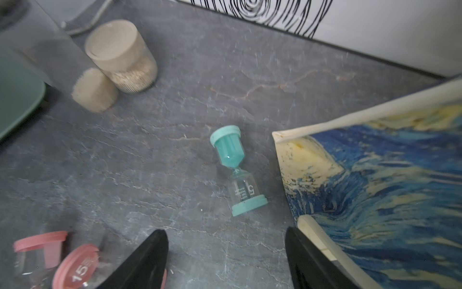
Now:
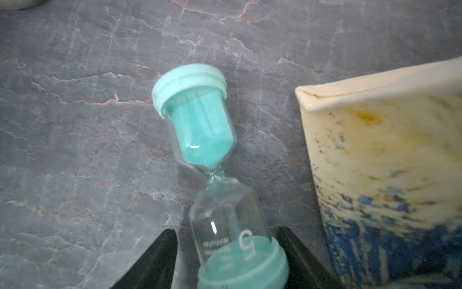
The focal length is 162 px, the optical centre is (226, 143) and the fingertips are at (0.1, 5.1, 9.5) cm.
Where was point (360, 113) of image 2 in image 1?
[297, 144]
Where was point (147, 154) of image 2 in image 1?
[201, 163]
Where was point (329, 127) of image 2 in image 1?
[286, 150]
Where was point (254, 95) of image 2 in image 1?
[252, 135]
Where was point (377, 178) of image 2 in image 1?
[303, 170]
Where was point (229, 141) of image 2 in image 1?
[242, 155]
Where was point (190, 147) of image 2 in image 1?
[227, 157]
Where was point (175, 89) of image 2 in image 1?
[221, 135]
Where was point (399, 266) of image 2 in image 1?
[318, 210]
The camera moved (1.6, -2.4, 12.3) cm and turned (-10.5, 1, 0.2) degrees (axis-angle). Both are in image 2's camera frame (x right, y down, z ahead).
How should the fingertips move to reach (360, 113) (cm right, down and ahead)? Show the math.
Match in image 1: (297, 144)
Lens distortion: small
Corrected for the turn = (297, 144) rotated by (10.5, -1, -0.2) degrees = (295, 114)
Disparity in x = 295 - 360 = -65 px
Pixels from centre = 295 - 226 = 69 px
Depth = (focal length * move right - pixels from centre * move ahead) / disparity = (162 * 1.6 - 69 * 12.3) / (-65) = (259.2 - 848.7) / (-65) = -589.5 / (-65) = 9.1 cm
Right of the camera = (x - centre x) * depth / focal length = (360 - 226) * 9.1 / 162 = 7.5 cm
Down from the camera = (y - centre y) * depth / focal length = (113 - 143) * 9.1 / 162 = -1.7 cm
From the fingertips = (right, down, depth) - fingertips = (7.5, -1.7, 9.1) - (0.1, 5.1, 9.5) = (7.4, -6.8, -0.4) cm
Between the fingers? no
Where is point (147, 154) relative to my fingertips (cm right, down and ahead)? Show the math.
Match in image 1: (201, 163)
Lens distortion: small
Corrected for the turn = (201, 163) rotated by (10.5, -1, -0.2) degrees = (198, 133)
Disparity in x = 198 - 147 = 51 px
Pixels from centre = 198 - 226 = -28 px
Depth = (focal length * move right - pixels from centre * move ahead) / disparity = (162 * 1.6 - (-28) * 12.3) / 51 = (259.2 - (-344.4)) / 51 = 603.6 / 51 = 11.8 cm
Right of the camera = (x - centre x) * depth / focal length = (147 - 226) * 11.8 / 162 = -5.8 cm
Down from the camera = (y - centre y) * depth / focal length = (154 - 143) * 11.8 / 162 = 0.8 cm
From the fingertips = (right, down, depth) - fingertips = (-5.8, 0.8, 11.8) - (0.1, 5.1, 9.5) = (-5.9, -4.3, 2.3) cm
Between the fingers? no
